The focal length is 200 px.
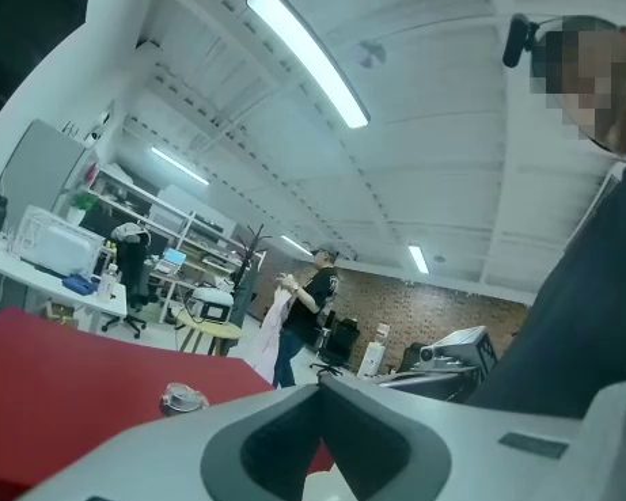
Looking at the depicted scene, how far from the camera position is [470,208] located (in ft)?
7.474

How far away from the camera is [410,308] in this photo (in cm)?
412.7

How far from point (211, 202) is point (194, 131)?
2.116m

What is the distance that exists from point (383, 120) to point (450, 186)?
3.667ft

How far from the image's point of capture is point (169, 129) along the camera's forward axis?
9.556 feet

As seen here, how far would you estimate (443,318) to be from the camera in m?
3.676

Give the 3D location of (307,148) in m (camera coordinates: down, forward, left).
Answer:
(-1.321, 2.570, 0.073)

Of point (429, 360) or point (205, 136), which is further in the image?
point (205, 136)

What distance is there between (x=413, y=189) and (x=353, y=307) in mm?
3247

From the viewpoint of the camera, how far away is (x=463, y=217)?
98.38 inches

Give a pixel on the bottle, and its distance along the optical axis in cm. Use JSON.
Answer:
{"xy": [179, 401], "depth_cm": 23.0}

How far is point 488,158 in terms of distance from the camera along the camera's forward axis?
5.140 ft

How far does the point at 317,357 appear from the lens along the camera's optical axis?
4.358 m

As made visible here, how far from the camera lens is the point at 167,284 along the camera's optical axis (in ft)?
10.781

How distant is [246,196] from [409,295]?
434.9cm

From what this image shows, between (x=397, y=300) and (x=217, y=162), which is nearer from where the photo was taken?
(x=217, y=162)

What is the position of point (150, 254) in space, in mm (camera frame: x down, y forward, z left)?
(-10, 2936, 2712)

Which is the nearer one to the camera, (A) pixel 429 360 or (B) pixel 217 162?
(A) pixel 429 360
